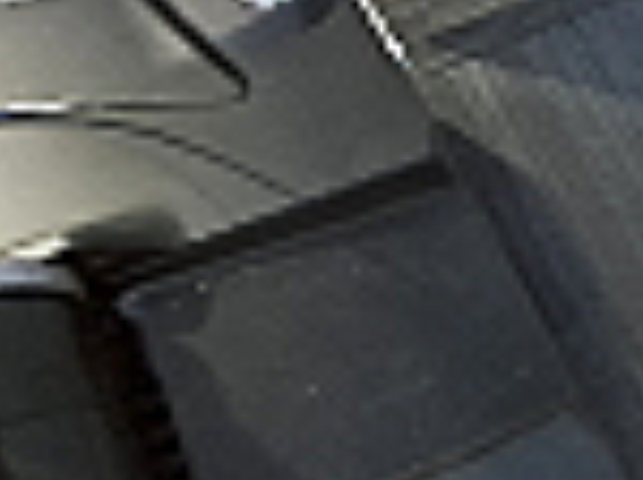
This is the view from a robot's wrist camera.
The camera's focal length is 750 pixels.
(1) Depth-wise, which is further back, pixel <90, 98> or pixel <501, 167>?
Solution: pixel <501, 167>
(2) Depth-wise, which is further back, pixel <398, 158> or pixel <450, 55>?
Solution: pixel <450, 55>
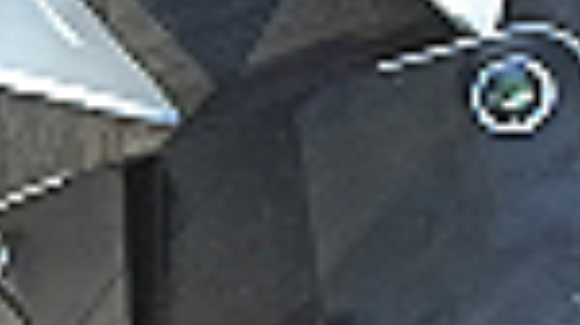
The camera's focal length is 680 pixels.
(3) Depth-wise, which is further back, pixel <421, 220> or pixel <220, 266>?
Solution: pixel <220, 266>
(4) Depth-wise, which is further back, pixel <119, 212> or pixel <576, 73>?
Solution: pixel <119, 212>
